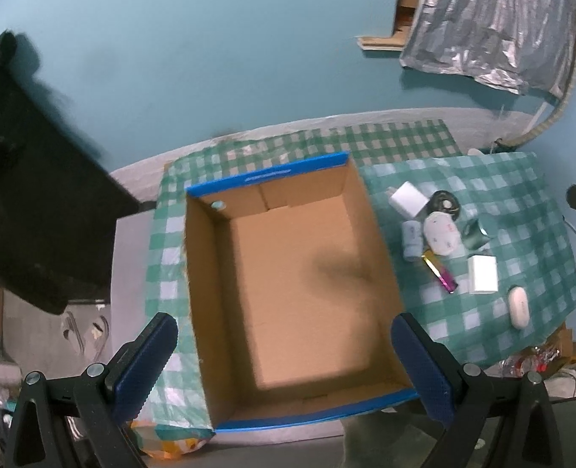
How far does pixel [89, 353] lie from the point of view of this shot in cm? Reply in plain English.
Its depth is about 98.8 cm.
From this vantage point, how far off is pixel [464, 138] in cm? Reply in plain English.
It's about 98.4 cm away.
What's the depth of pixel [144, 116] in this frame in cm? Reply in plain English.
Roughly 69.2 cm from the viewpoint.
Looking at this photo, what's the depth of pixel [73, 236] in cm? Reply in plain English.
Around 64.9 cm.
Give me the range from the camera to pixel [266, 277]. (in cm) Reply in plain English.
Roughly 37.9 cm from the viewpoint.
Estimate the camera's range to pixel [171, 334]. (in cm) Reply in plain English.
I'd say 9.8 cm.
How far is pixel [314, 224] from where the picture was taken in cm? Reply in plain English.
About 40.4 cm from the camera.
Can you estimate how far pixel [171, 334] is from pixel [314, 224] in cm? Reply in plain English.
The distance is about 32.5 cm.
